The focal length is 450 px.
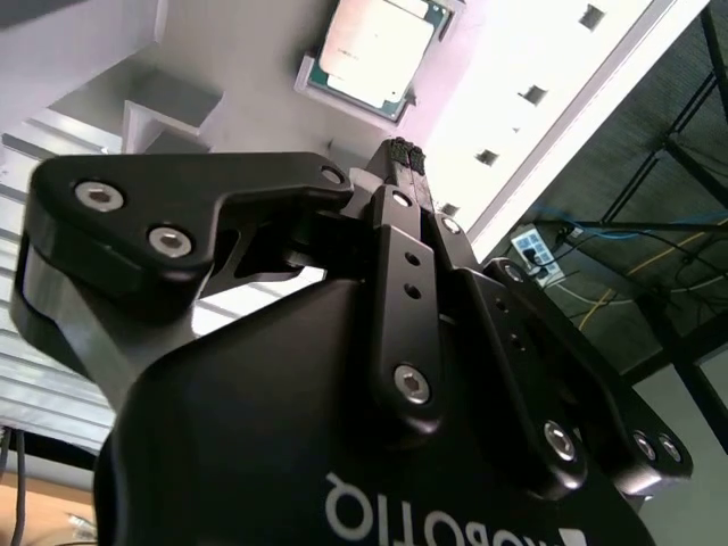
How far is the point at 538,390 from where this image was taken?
0.09m

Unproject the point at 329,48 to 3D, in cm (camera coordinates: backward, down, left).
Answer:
(-20.2, -10.0, 1.4)

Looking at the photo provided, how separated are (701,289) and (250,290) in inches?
59.46

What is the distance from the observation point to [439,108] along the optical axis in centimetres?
23.7

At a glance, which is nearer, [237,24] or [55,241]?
[55,241]

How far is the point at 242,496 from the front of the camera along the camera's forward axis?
0.05 meters

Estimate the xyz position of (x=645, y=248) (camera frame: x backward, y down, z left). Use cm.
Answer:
(-125.8, -6.4, -79.9)

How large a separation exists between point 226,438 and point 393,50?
18.9 centimetres

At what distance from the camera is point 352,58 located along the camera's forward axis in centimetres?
20.4

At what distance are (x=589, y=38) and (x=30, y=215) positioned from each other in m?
0.24

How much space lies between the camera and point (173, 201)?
82 mm

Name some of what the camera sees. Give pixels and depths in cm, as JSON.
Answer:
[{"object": "cpu", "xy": [375, 48], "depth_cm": 20.0}]

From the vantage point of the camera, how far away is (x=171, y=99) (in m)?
0.21

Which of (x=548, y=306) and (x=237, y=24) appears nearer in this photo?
(x=548, y=306)

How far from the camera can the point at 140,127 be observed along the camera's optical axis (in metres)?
0.21

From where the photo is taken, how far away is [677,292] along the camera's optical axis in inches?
53.75

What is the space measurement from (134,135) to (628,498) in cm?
22.9

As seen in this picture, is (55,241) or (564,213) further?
(564,213)
